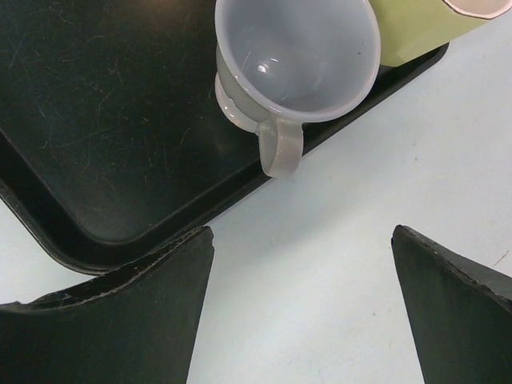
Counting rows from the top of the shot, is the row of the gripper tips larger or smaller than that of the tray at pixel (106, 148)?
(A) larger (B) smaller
A
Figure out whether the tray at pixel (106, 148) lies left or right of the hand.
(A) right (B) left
B
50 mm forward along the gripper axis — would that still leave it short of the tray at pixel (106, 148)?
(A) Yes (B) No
A
